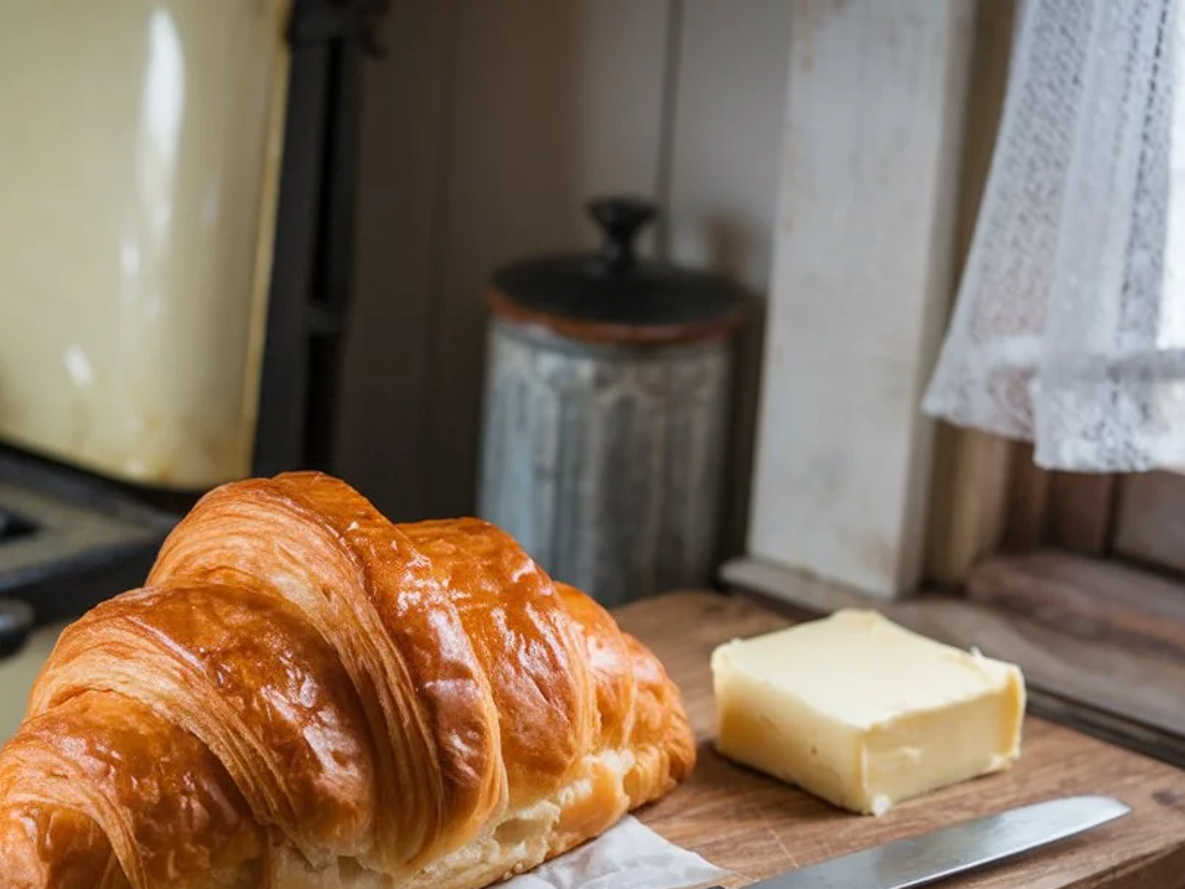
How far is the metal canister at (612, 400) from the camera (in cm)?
130.1
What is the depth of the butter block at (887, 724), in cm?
106.7
